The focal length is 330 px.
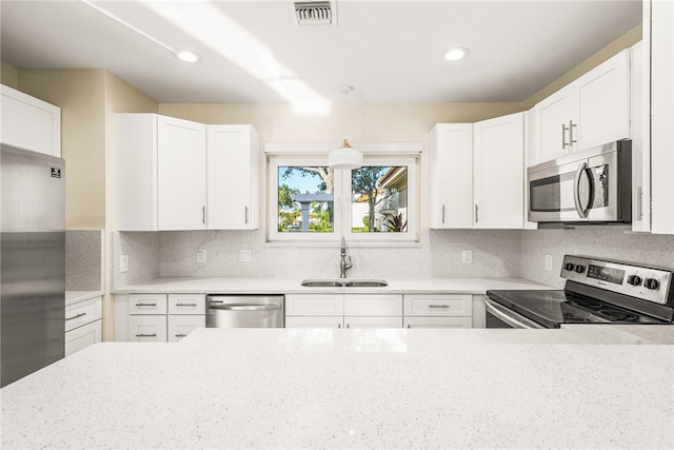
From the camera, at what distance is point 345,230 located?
3.10 metres

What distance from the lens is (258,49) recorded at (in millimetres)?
2078

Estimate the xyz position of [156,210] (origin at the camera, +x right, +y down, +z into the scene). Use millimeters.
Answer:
(-1349, -110, 2469)

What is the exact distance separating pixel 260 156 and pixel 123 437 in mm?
2739

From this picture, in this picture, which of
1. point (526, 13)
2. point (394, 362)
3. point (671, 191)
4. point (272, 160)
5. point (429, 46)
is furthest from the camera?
point (272, 160)

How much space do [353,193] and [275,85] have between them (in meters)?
1.15

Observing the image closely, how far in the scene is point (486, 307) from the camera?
2.37 metres

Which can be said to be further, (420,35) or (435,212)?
(435,212)

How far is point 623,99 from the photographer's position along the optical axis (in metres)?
1.55

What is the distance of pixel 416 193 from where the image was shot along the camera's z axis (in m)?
3.07

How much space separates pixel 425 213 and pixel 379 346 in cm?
236

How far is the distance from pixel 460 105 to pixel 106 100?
2.87m

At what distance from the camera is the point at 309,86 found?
2648 mm

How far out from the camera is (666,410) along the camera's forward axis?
1.70 ft

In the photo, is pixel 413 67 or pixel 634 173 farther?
pixel 413 67

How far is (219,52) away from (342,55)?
789mm

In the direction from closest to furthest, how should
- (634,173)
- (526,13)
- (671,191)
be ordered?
(671,191) → (634,173) → (526,13)

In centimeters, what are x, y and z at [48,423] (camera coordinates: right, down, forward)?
(-42, 29, 48)

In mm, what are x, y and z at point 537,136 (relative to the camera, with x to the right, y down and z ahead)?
(1367, -603, 2252)

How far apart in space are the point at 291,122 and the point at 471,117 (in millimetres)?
1640

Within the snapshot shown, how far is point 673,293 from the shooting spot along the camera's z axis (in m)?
1.53

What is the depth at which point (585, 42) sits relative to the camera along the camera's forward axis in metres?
2.01
